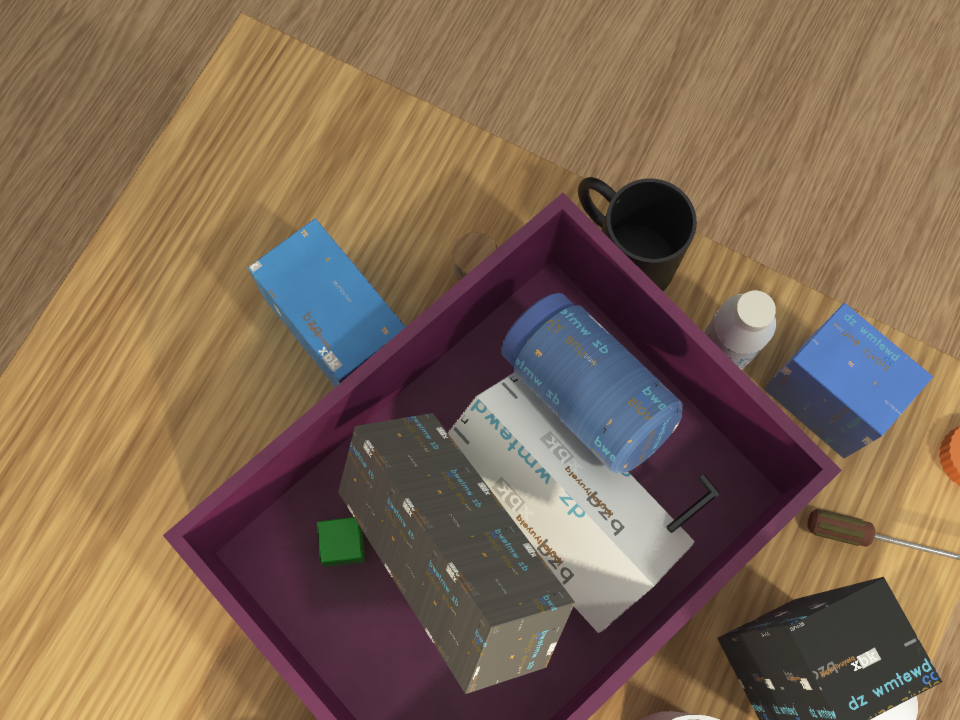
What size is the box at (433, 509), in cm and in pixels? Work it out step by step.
Real span ≈ 21.2 cm
Opposite edges: (378, 422), (534, 670)
Apparent span = √((534 - 378)² + (670 - 422)²) = 293 px
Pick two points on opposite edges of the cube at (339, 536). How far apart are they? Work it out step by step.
Real span ≈ 3.6 cm
Opposite edges: (338, 519), (343, 564)
Apparent span = √((343 - 338)² + (564 - 519)²) = 45 px
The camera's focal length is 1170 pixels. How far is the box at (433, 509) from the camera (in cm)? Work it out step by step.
Depth = focal length × real span / apparent span = 1170 × 21.2 / 293 = 84.7 cm
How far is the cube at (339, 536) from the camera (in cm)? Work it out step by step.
Depth = focal length × real span / apparent span = 1170 × 3.6 / 45 = 93.6 cm
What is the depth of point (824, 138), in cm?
188.6
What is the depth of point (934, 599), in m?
0.96
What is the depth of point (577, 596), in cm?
89.9
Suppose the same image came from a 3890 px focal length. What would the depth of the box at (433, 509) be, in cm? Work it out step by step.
Depth = focal length × real span / apparent span = 3890 × 21.2 / 293 = 281.5 cm
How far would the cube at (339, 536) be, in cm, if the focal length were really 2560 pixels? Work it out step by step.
Depth = focal length × real span / apparent span = 2560 × 3.6 / 45 = 204.8 cm
